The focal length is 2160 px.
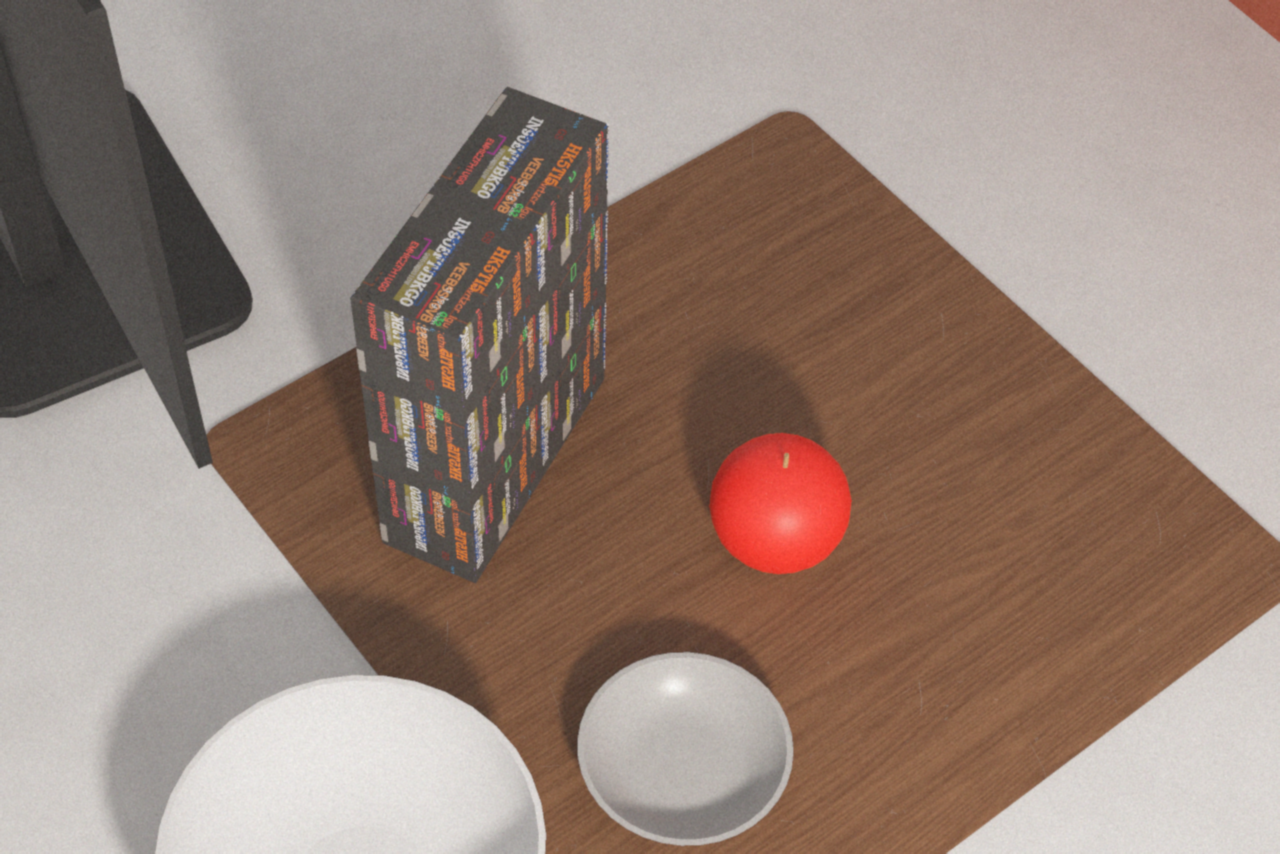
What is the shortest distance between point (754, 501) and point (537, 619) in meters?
0.133

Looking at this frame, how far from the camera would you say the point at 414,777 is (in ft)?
3.539

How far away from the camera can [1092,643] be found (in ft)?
3.767

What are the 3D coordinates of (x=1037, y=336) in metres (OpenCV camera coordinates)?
(0.233, -0.053, 1.270)

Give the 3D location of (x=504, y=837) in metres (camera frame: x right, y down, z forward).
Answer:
(-0.066, 0.199, 1.050)

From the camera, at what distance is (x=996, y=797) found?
3.588 feet

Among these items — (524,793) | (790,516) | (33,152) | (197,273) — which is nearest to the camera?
(524,793)

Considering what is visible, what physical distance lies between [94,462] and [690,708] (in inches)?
14.33

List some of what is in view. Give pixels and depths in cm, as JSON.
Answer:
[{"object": "bowl", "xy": [685, 748], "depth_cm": 110.1}]

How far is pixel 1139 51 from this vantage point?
4.647ft

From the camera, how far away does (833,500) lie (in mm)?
1128

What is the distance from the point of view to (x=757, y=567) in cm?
114.4

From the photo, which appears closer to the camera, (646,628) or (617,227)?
(646,628)

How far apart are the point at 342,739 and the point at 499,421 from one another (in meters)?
0.177

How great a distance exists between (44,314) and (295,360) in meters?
0.148

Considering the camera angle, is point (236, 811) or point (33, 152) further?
point (33, 152)

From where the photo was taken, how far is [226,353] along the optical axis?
1.252 m

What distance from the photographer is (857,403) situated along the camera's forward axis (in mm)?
1238
